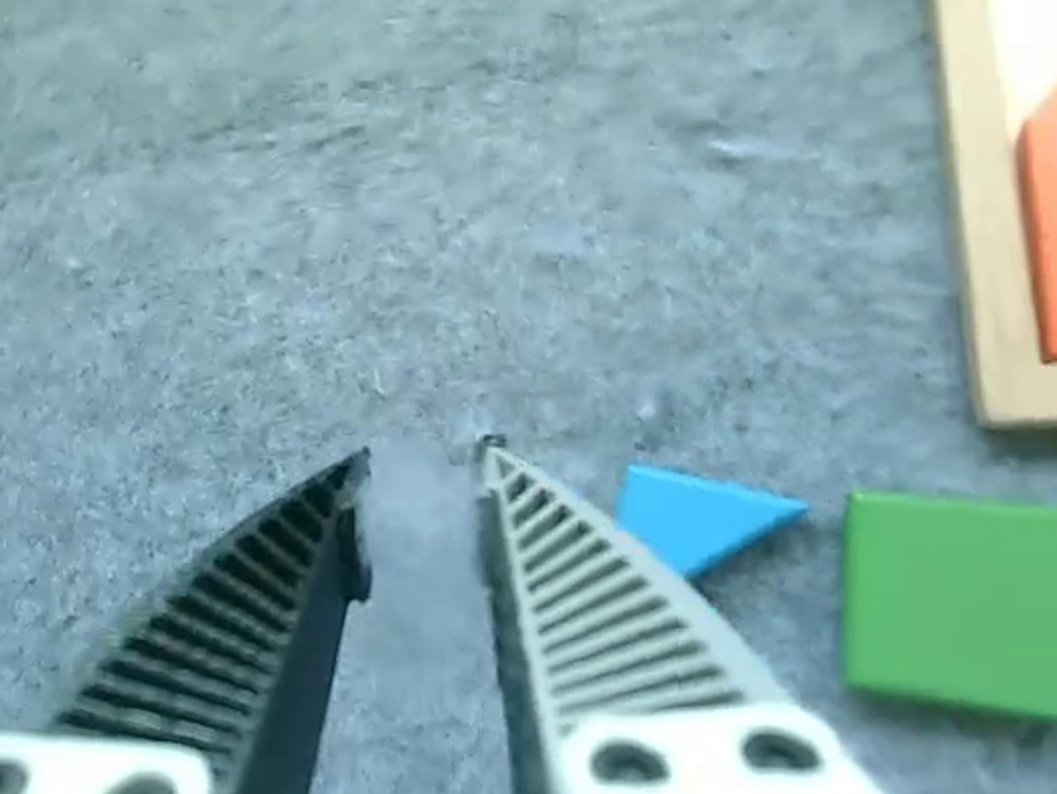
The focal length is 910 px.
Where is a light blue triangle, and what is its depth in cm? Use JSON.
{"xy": [707, 515], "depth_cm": 17.4}
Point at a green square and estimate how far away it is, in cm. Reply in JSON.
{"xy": [956, 600], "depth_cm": 15.6}
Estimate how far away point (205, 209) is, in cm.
25.4
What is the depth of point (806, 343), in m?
0.18
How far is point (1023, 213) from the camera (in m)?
0.17
